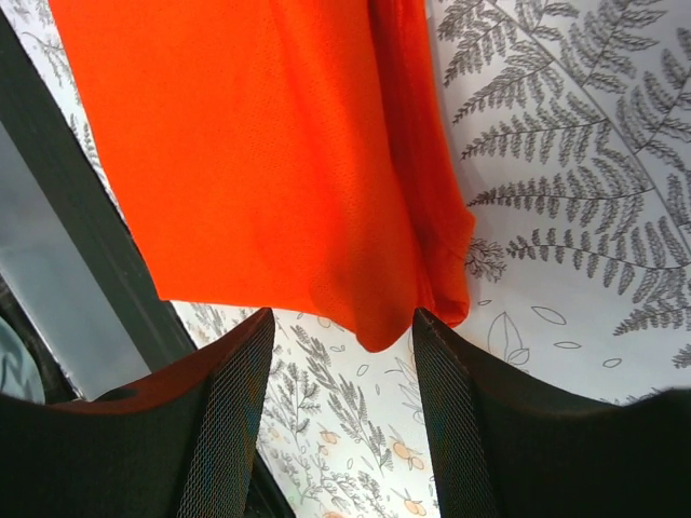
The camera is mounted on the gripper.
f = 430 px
Question: Should the end effector go left or right so it's aligned with the cloth near (296, 107)?
Answer: Left.

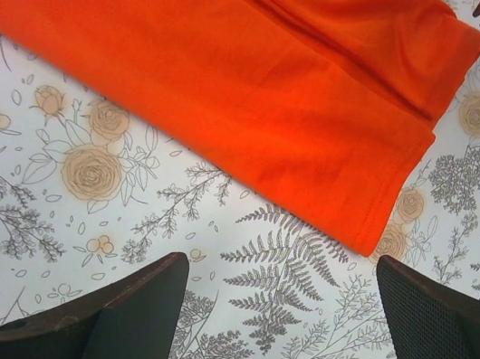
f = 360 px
Question: Should the end effector go left or right so it's aligned with the cloth near (314, 99)?
Answer: Right.

